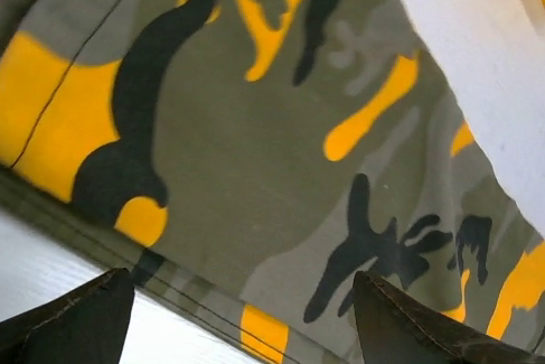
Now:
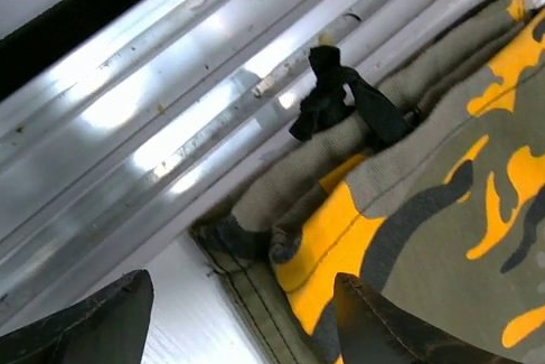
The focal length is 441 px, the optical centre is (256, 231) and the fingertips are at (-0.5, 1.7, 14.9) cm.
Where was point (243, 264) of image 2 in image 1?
out of view
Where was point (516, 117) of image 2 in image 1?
out of view
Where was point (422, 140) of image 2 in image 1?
out of view
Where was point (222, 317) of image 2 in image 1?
out of view
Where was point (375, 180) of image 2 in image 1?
[68, 21]
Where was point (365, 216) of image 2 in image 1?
[83, 65]
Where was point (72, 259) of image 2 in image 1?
out of view
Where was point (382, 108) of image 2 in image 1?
out of view
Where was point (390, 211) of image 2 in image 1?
[120, 53]
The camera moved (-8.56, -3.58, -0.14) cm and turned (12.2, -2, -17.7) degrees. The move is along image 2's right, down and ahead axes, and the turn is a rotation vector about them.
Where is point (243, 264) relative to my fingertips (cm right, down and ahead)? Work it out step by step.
In image 1: out of view, so can't triangulate
Estimated depth ≈ 15.9 cm
Right of the camera = (x - centre x) * depth / focal length = (243 - 256) * 15.9 / 441 = -0.5 cm
Down from the camera = (y - centre y) * depth / focal length = (264 - 231) * 15.9 / 441 = 1.2 cm
From the fingertips = (right, down, depth) - fingertips = (-0.5, 1.2, 15.9) - (-0.5, 1.7, 14.9) = (0.0, -0.5, 1.0) cm
Between the fingers? maybe
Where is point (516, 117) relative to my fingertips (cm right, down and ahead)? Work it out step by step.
In image 1: out of view, so can't triangulate
Estimated depth ≈ 19.6 cm
Right of the camera ≈ 11.7 cm
Down from the camera ≈ -5.2 cm
From the fingertips = (right, down, depth) - fingertips = (11.7, -5.2, 19.6) - (-0.5, 1.7, 14.9) = (12.2, -6.9, 4.7) cm
Between the fingers? no
